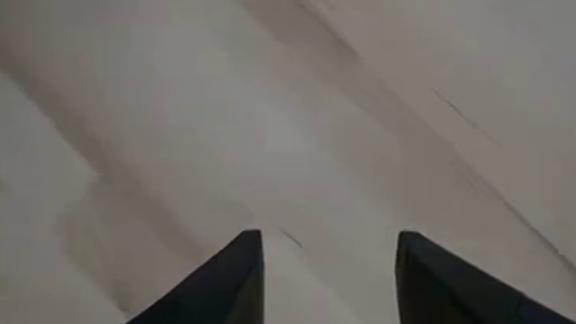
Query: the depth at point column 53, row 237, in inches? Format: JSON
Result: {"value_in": 10.9}
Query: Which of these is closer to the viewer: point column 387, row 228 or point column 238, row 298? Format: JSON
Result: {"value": "point column 238, row 298"}
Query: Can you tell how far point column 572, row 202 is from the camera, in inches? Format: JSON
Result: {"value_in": 9.3}
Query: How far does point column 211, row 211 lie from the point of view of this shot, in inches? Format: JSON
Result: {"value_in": 10.3}
